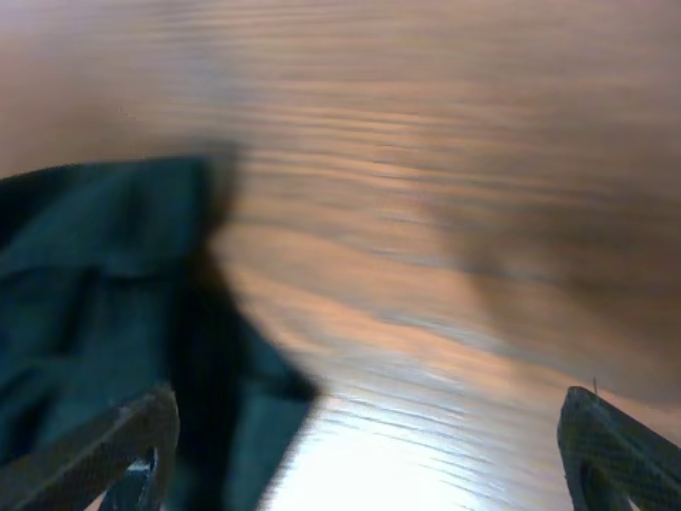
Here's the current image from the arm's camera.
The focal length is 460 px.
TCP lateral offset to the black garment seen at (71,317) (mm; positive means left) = +148
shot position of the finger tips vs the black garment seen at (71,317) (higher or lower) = lower
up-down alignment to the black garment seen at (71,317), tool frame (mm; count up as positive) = -52
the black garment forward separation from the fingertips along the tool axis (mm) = 120
